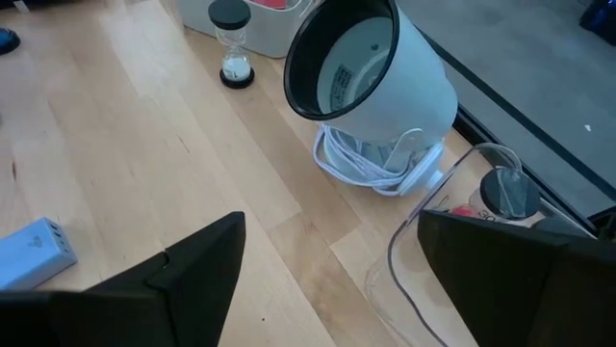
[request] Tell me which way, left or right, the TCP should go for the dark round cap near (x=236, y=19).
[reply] left
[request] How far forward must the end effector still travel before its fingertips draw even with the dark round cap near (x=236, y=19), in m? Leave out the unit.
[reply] 0.279
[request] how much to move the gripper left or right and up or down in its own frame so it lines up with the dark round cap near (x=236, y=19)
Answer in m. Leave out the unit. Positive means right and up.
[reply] -0.087, 0.091
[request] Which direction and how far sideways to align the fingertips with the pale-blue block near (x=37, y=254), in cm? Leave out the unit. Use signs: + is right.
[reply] -24.2
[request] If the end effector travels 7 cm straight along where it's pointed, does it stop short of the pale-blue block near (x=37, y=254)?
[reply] Yes.
